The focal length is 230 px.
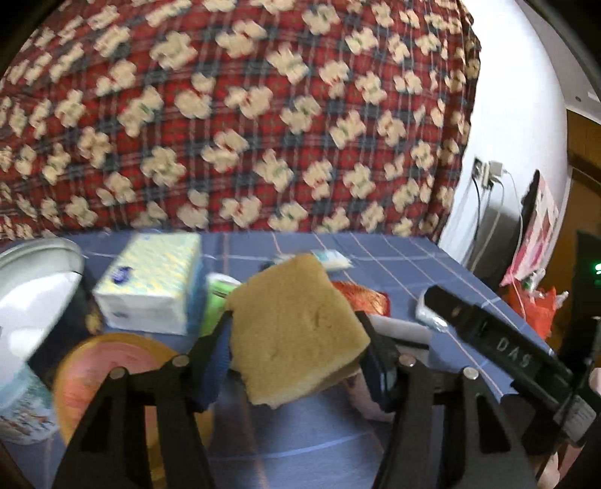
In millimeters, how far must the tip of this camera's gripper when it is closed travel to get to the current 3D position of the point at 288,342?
34

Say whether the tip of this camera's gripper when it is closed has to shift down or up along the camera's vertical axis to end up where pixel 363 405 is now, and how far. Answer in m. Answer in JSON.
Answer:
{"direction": "down", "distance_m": 0.079}

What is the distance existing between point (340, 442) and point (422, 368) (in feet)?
0.388

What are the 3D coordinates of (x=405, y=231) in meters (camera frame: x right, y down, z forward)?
(0.303, -0.070, 0.572)

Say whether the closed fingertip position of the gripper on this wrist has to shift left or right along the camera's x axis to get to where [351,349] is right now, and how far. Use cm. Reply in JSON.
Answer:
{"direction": "right", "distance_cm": 2.3}

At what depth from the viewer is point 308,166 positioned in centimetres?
41.9

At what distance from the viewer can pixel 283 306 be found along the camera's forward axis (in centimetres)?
10.8

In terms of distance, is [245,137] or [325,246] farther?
[325,246]

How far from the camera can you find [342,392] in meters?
0.171

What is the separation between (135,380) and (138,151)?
0.375 m

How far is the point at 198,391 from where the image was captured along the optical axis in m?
0.062

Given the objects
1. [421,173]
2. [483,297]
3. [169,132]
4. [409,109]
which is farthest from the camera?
[421,173]

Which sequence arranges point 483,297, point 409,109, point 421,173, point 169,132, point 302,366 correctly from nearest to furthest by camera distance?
1. point 302,366
2. point 169,132
3. point 483,297
4. point 409,109
5. point 421,173

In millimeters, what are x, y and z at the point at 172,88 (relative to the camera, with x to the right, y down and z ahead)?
(-192, -267, 252)

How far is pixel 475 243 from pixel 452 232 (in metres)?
0.185

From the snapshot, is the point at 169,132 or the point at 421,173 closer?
the point at 169,132

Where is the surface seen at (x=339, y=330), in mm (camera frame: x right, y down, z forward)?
(19, 31, 92)

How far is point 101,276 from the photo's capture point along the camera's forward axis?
9.49 inches

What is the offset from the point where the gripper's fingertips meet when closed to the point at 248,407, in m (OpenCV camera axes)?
(-0.035, 0.081, 0.018)

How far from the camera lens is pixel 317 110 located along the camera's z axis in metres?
0.359

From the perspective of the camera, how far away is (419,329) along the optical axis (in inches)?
6.81

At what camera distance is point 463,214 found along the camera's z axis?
627 millimetres

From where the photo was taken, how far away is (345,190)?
1.530ft

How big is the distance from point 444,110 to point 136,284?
0.732m

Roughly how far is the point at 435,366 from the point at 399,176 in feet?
1.414
